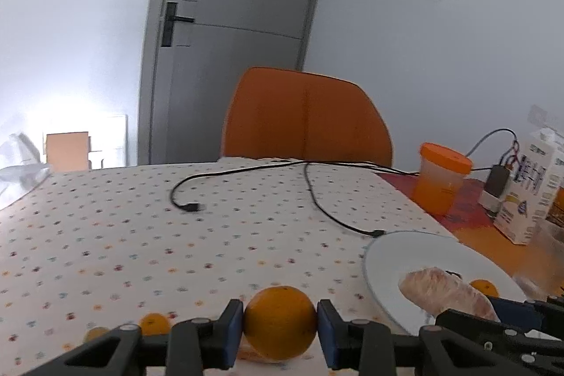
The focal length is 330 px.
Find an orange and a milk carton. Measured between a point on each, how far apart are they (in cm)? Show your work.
Orange: pixel (279, 317), depth: about 13.4 cm
Milk carton: pixel (544, 158), depth: about 42.4 cm
Offset across the image: about 48.2 cm
Depth offset = 42.4 - 13.4 = 29.0 cm
Straight-line distance = sqrt(offset across the image^2 + depth offset^2) = sqrt(48.2^2 + 29.0^2) = 56.3 cm
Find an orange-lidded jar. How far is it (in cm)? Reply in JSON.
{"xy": [446, 168], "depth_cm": 49.0}
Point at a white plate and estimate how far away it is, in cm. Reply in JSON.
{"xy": [397, 253], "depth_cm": 34.1}
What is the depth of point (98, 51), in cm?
121.8
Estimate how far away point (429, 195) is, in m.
0.528
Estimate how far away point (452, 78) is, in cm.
89.9
